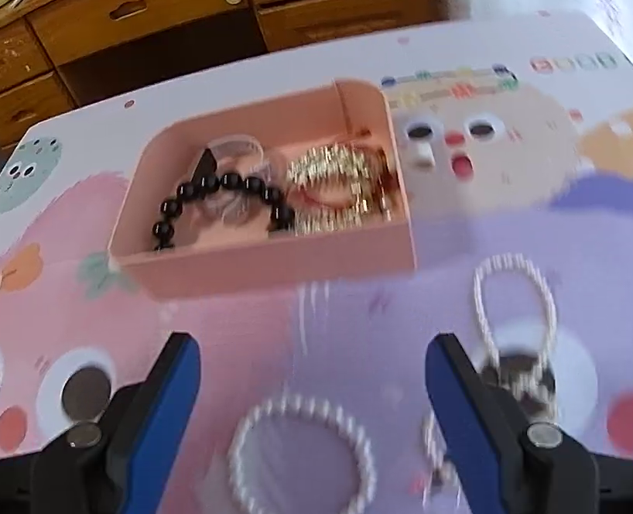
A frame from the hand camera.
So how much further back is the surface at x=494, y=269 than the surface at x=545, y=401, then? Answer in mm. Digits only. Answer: 50
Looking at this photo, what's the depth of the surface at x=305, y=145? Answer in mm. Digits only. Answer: 345
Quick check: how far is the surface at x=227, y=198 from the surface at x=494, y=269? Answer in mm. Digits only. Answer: 173
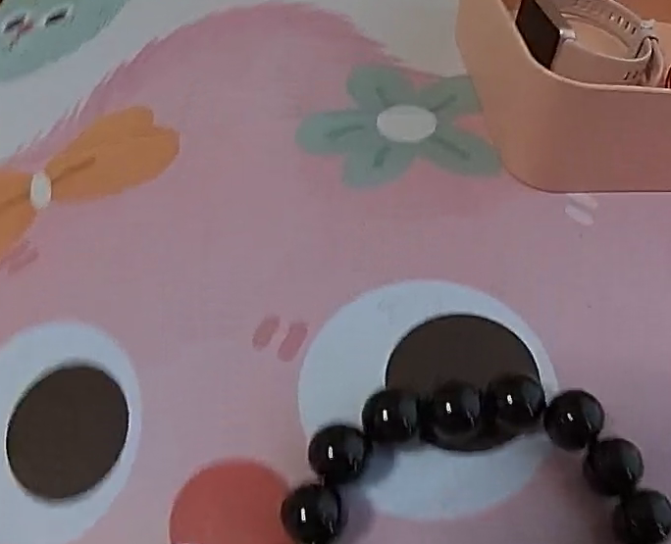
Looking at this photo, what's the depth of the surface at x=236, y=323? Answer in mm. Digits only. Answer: 171
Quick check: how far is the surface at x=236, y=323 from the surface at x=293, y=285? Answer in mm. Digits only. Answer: 20
